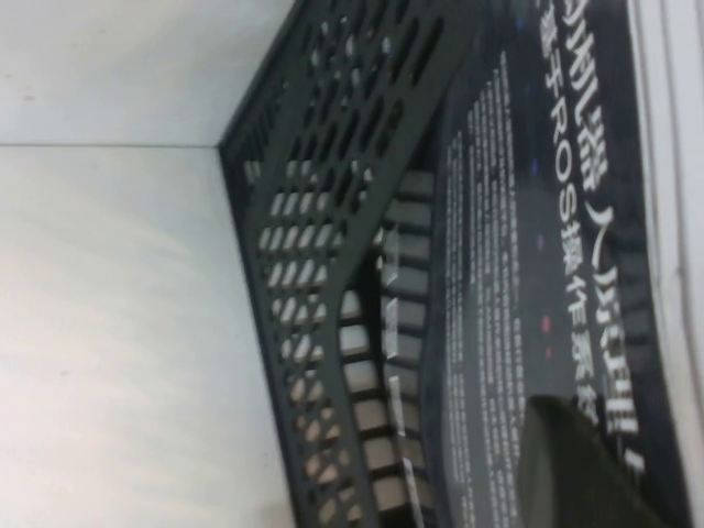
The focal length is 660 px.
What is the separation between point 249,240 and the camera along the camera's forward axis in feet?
1.405

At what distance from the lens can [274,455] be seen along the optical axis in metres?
0.411

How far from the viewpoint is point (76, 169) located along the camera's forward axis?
42.4cm

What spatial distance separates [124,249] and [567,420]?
367mm

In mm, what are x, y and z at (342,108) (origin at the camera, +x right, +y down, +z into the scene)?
(-3, -77, 313)

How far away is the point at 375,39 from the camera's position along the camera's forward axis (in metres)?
0.283

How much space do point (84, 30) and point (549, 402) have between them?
0.309 metres

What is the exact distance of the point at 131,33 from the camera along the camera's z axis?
1.116 ft

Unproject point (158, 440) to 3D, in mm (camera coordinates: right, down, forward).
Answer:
(-109, 97, 386)

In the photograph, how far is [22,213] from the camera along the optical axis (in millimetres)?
400

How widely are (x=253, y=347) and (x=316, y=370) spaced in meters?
0.085

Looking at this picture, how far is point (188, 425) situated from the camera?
0.396 metres

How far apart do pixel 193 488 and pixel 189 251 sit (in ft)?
0.490

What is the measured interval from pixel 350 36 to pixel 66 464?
26.6 cm

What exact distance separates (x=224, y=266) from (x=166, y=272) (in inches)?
1.53

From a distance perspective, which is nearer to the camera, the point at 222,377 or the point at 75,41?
the point at 75,41

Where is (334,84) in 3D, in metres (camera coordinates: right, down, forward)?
(-0.006, -0.091, 0.319)

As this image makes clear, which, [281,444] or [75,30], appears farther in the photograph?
[281,444]

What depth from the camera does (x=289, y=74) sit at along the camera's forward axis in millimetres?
358

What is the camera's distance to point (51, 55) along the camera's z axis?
34.0 cm
